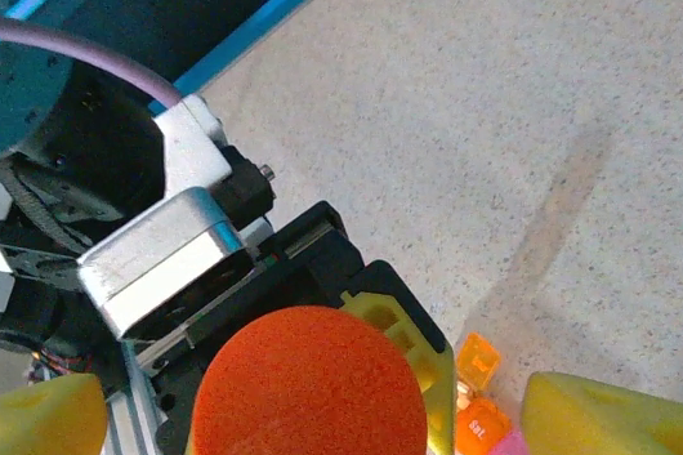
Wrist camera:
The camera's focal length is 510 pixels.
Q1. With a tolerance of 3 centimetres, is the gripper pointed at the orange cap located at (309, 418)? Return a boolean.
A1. True

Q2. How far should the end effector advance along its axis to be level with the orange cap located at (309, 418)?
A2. Along the tool axis, the orange cap located at (309, 418) sits beyond the tool tip by 5 millimetres.

